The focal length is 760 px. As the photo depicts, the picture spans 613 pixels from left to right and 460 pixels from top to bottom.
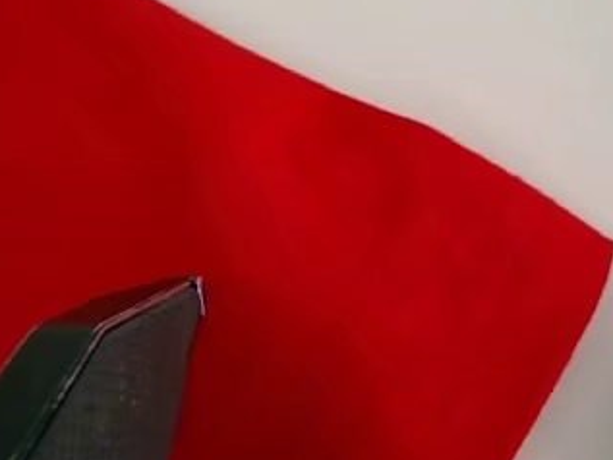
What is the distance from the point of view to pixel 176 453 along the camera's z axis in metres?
0.094

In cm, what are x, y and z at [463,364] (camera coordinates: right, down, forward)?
(2.1, 1.8, 10.1)

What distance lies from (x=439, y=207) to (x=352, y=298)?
0.019 meters

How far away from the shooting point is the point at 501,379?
10.1 centimetres

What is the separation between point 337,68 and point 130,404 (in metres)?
0.065

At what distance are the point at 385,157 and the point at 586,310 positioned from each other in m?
0.037

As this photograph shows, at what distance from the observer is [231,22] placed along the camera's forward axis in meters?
0.126

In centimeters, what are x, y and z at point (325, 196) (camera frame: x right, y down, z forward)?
(0.3, -0.5, 11.1)

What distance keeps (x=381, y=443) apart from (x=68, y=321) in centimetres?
4.1

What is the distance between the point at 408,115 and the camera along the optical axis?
0.383 feet

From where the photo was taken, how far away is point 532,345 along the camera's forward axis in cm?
10.2

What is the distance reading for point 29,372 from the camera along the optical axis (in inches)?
2.75

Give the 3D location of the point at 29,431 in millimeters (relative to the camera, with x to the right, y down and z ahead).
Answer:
(-21, 16, 63)

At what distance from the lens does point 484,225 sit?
0.355 ft

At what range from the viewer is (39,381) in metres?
0.068

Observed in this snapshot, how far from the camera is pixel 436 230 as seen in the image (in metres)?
0.108

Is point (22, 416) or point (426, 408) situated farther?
point (426, 408)

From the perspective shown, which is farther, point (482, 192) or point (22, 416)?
point (482, 192)

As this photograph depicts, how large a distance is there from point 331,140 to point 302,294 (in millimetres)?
25
